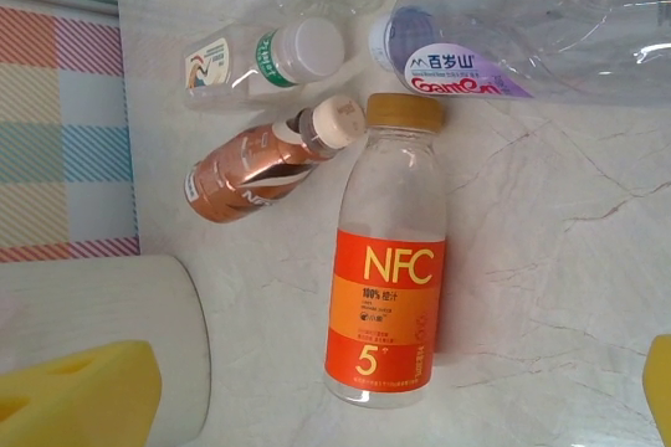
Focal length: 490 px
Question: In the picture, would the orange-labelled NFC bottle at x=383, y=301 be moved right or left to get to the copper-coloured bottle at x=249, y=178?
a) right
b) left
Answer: b) left

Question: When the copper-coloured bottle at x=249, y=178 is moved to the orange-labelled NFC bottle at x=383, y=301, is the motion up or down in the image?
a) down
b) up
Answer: a) down

